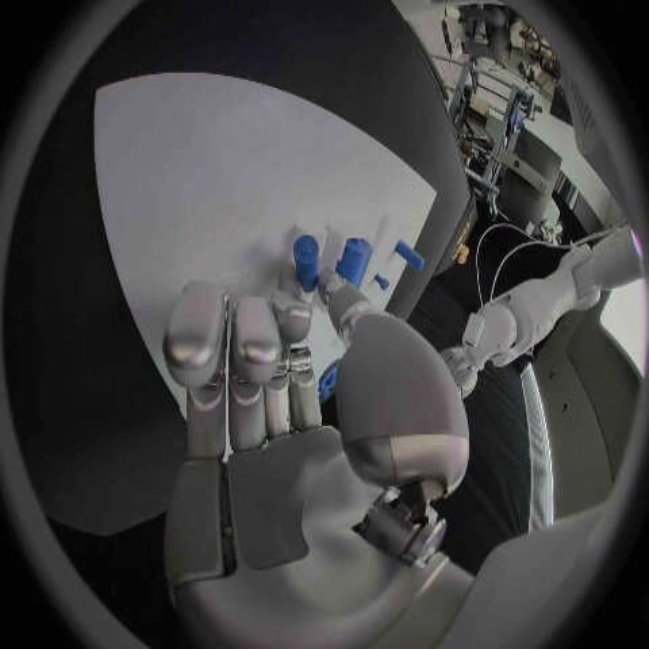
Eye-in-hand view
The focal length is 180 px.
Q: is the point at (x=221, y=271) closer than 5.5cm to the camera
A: Nope
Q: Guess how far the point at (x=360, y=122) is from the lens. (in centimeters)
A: I'd say 10.0cm.
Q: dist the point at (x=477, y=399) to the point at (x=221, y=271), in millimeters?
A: approx 2102mm
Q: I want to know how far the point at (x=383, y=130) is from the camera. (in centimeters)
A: I'd say 11.5cm.
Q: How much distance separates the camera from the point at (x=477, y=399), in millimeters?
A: 1318mm from the camera.
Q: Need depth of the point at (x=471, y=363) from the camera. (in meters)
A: Estimated at 0.320m.
